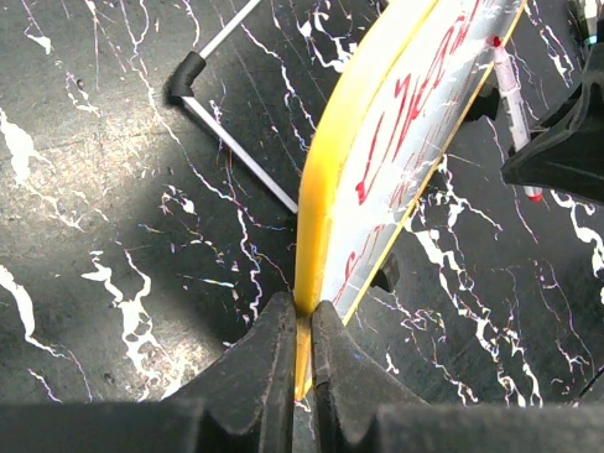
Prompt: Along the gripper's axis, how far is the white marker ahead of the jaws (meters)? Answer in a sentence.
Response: The axial distance from the jaws to the white marker is 0.168 m.

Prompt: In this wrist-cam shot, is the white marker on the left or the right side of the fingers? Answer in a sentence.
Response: For alignment with the white marker, the direction of travel is right.

